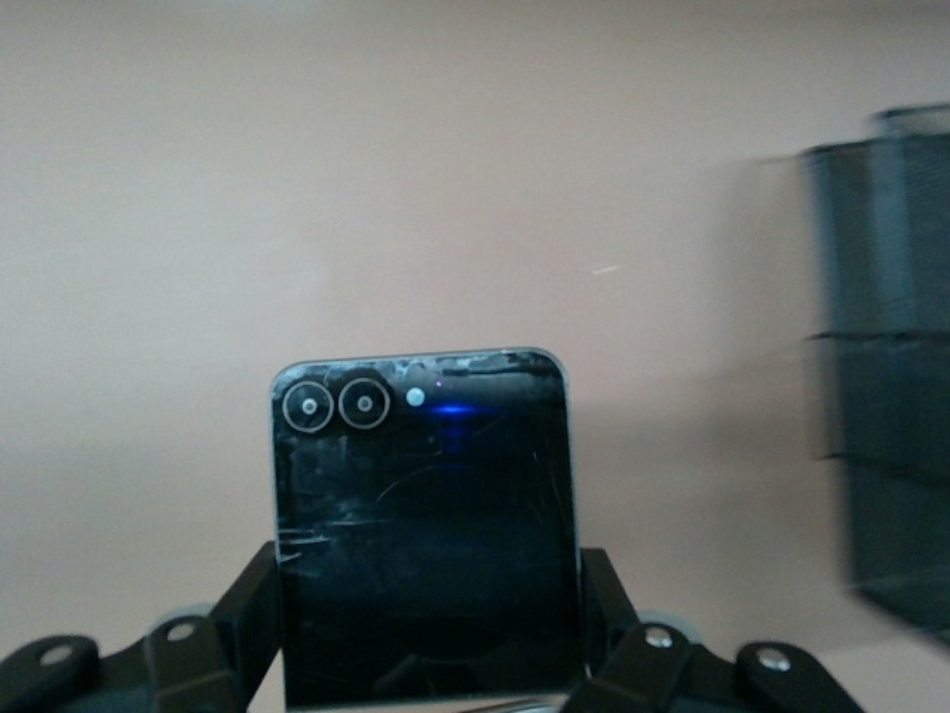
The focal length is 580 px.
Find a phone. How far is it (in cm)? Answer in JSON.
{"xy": [431, 556], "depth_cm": 14.3}
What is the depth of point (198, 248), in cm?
37.8
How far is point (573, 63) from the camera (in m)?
0.397
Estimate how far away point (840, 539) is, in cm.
42.2
